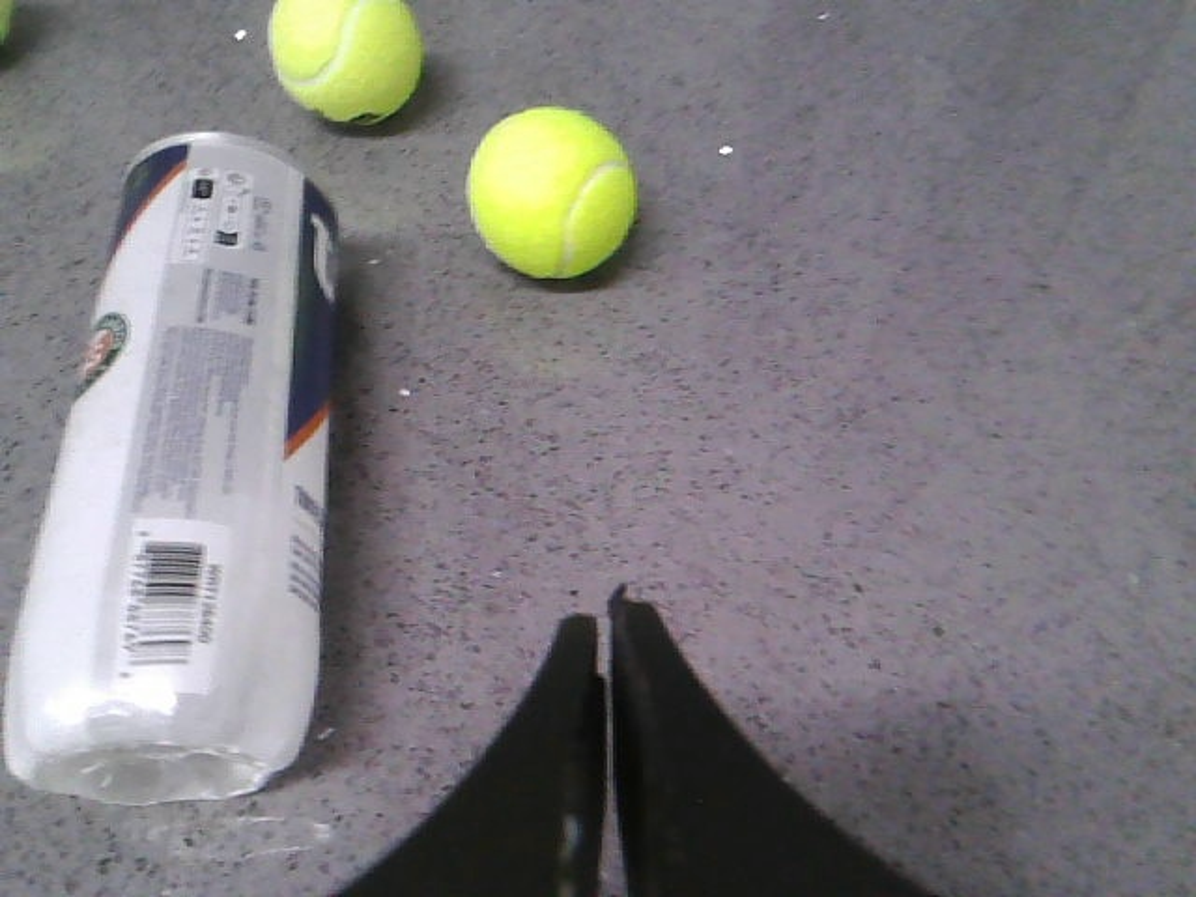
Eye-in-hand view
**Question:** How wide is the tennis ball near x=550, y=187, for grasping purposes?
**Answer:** 6.6 centimeters

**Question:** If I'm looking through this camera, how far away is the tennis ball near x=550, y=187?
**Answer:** 34.6 centimeters

